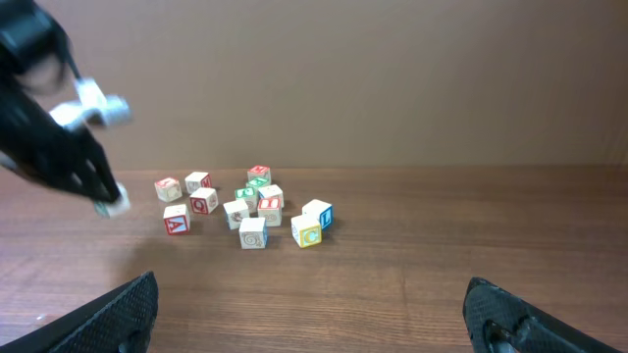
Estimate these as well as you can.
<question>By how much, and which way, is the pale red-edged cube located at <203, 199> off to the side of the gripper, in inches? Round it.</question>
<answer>7 inches to the left, approximately.</answer>
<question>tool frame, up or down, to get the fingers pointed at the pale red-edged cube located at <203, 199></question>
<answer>Move down.</answer>
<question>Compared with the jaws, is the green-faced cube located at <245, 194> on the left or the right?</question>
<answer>Left for the green-faced cube located at <245, 194>.</answer>
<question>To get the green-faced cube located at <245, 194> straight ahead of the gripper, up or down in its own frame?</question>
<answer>It's down in the gripper's frame.</answer>
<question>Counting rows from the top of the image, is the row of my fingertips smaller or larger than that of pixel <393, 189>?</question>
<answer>The row number is larger for the fingertips.</answer>
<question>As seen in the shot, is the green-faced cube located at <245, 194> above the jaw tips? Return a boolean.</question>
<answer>True.</answer>
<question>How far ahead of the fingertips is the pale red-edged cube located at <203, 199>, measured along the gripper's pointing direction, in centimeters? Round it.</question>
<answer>About 36 centimeters.</answer>
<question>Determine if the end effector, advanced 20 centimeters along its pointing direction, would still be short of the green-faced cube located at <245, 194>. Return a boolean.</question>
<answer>true</answer>
